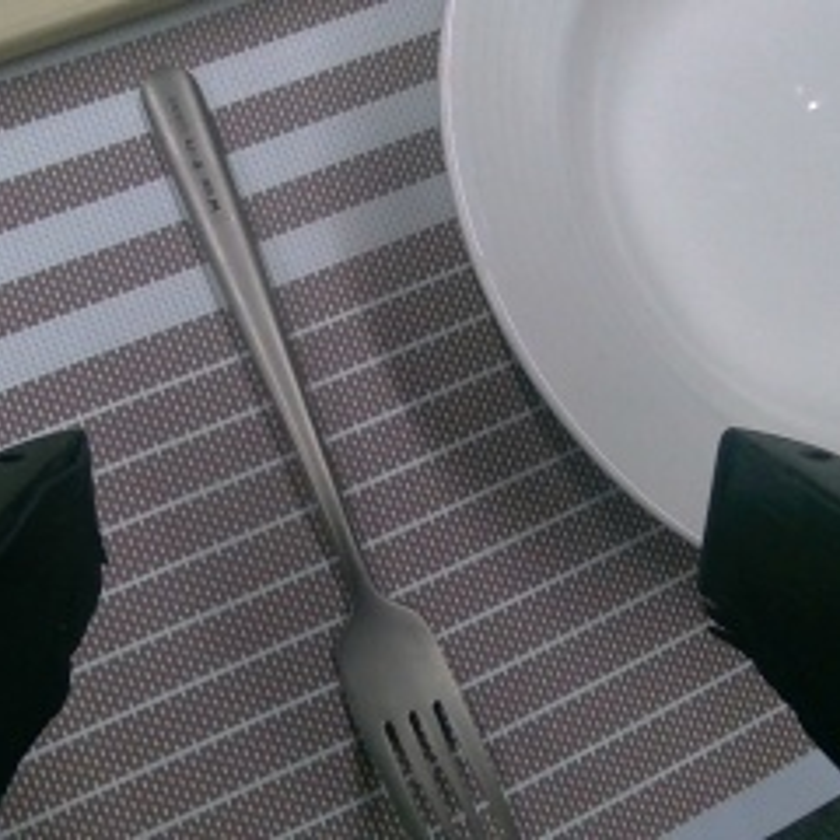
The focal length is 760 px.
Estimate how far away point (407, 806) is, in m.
0.167
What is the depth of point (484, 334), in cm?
18.2
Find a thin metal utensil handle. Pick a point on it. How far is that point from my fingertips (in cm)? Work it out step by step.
Where the fingertips would meet: at (390, 478), depth: about 11.2 cm
Thin metal utensil handle: at (180, 117), depth: about 17.3 cm
Forward = object depth - fingertip depth = 17.3 - 11.2 = 6.1 cm
Right of the fingertips: about -4.3 cm
Down from the fingertips: about -7.8 cm
Total distance = sqrt(forward^2 + right^2 + down^2) = sqrt(6.1^2 + (-4.3)^2 + (-7.8)^2) = 10.8 cm
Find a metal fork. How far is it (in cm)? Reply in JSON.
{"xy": [407, 708], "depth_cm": 16.9}
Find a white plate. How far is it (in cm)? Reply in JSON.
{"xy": [761, 176], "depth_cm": 18.6}
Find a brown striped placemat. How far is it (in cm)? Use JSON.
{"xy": [1, 288], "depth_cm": 16.8}
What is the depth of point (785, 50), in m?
0.189
